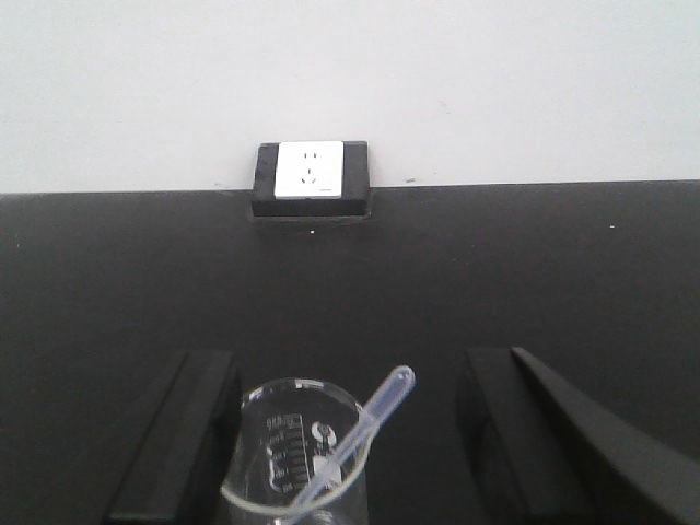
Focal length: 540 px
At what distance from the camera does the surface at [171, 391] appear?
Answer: 3.9 in
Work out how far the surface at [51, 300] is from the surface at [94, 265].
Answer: 2.7 in
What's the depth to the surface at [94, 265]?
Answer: 24.1 in
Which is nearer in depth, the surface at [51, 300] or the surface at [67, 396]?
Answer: the surface at [67, 396]
